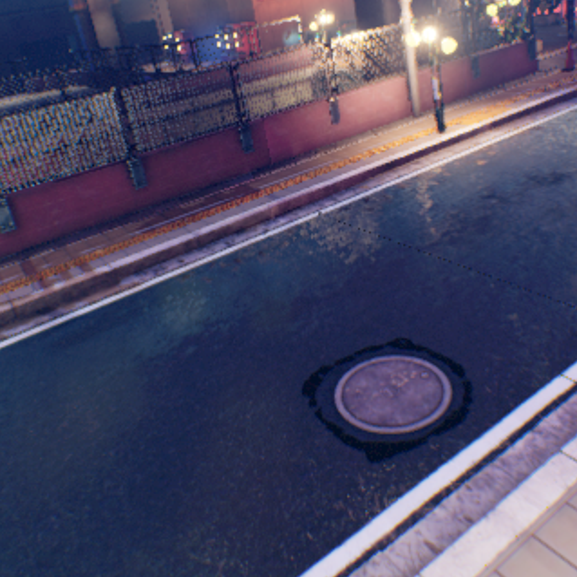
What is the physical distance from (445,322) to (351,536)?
2.66 metres

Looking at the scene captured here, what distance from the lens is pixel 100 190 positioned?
10.2 metres

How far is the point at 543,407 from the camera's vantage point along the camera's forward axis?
499 centimetres

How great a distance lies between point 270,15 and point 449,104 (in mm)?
20108

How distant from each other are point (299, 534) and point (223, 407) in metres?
1.62

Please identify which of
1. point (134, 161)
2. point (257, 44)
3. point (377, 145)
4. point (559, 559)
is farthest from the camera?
point (257, 44)

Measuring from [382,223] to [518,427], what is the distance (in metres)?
4.52

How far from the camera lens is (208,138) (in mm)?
10951

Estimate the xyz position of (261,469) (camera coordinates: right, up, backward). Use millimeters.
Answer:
(-214, -1391, -4991)

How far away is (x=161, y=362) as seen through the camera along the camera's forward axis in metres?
6.60

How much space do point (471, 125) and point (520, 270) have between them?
20.4 ft

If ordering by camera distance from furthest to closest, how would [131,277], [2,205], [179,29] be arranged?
1. [179,29]
2. [2,205]
3. [131,277]

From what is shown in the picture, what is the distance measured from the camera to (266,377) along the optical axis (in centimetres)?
603

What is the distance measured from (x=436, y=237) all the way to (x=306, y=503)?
4.57 metres

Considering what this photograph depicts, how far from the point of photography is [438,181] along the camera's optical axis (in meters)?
10.00

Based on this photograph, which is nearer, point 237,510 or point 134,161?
point 237,510

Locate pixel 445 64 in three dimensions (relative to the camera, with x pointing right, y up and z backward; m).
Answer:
(3.97, 5.67, -13.74)

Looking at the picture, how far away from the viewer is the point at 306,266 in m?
8.01

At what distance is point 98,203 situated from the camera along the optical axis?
1026 cm

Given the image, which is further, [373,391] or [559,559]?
[373,391]

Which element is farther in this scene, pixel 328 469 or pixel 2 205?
pixel 2 205

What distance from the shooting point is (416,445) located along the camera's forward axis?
4896mm

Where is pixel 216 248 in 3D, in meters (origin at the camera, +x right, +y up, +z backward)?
(-1.13, 0.69, -9.09)
